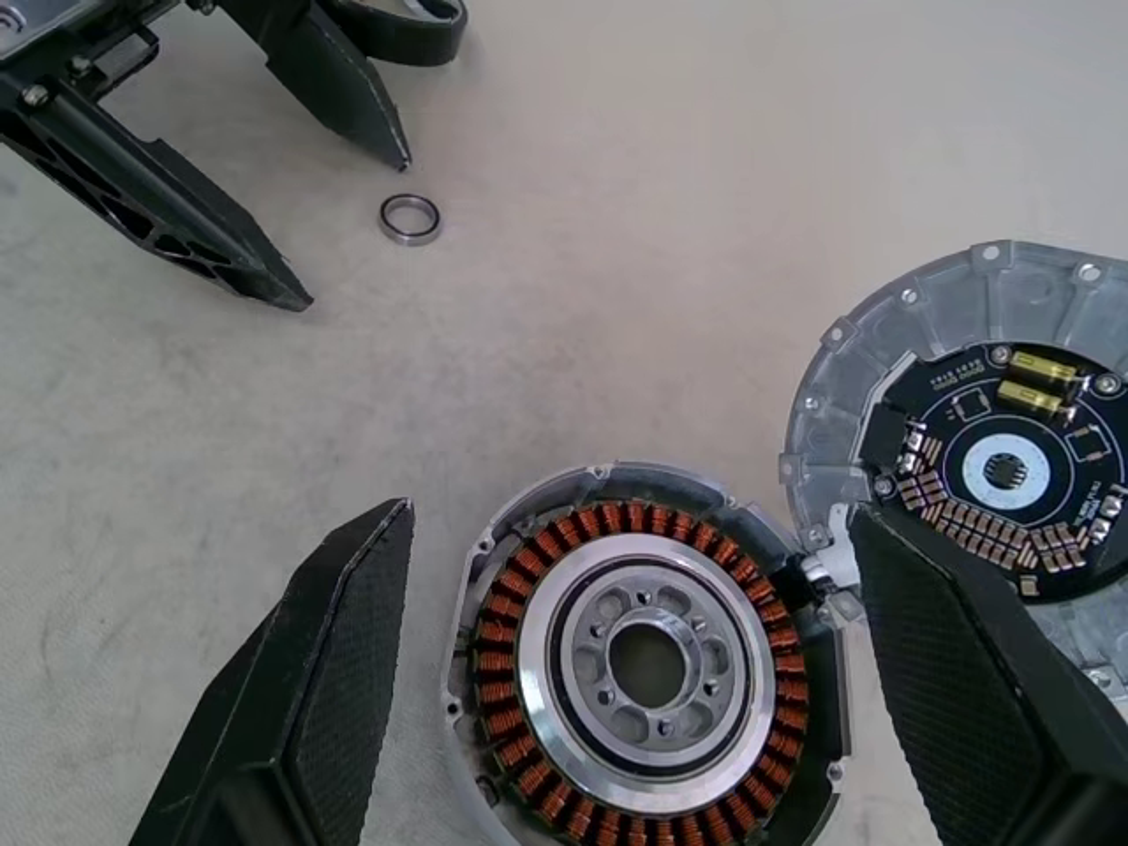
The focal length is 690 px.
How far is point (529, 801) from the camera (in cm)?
12.4
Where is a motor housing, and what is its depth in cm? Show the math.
Pixel: (644, 661)
Endpoints: (450, 654), (841, 654)
Apparent size = 841 - 450 = 391 px
True size: about 8.2 cm
Depth = focal length * true size / apparent size = 690 * 8.2 / 391 = 14.5 cm
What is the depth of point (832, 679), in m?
0.14
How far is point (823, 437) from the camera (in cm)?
14.8
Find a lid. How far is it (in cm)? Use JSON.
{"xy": [989, 459], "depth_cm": 13.0}
